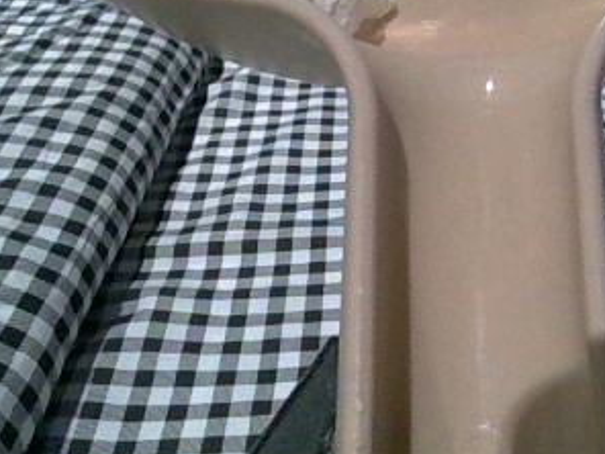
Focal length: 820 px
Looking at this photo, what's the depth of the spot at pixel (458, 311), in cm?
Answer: That's 8.9 cm.
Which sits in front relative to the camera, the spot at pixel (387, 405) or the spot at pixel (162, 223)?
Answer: That would be the spot at pixel (387, 405).
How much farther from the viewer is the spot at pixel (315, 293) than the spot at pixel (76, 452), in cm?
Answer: 7.3 cm more distance.
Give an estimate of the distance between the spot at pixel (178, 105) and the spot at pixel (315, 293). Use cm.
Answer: I'd say 21.3 cm.
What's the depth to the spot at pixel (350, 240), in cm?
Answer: 8.4 cm or so.
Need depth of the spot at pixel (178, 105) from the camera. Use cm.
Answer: Maybe 61.1 cm.
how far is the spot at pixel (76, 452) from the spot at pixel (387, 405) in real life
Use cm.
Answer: Approximately 34.9 cm.
